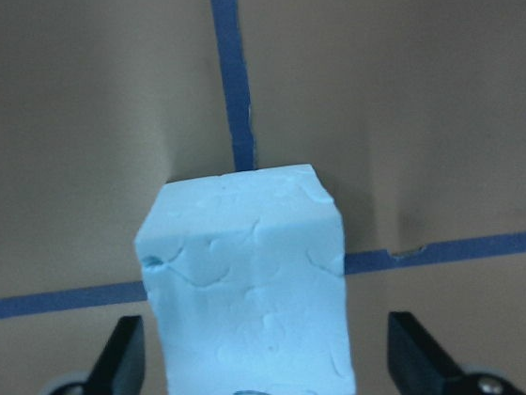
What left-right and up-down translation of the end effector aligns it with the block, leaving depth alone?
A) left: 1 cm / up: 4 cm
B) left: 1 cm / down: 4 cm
A) left: 1 cm / up: 4 cm
